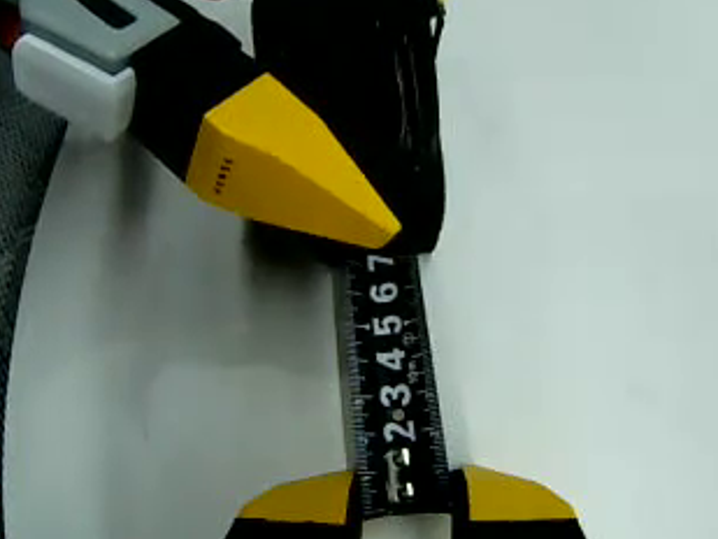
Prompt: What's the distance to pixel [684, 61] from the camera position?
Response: 0.174 m

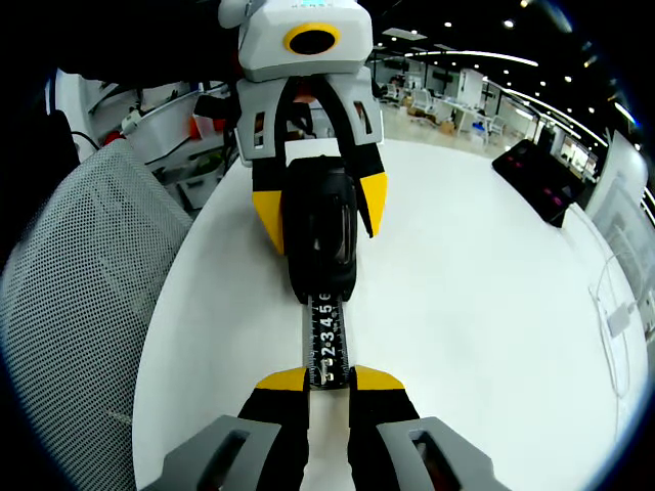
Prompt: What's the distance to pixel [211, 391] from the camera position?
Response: 0.108 m

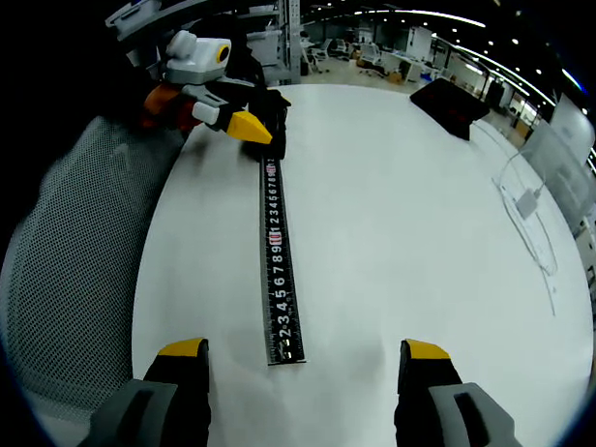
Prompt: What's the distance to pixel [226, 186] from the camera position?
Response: 0.225 m

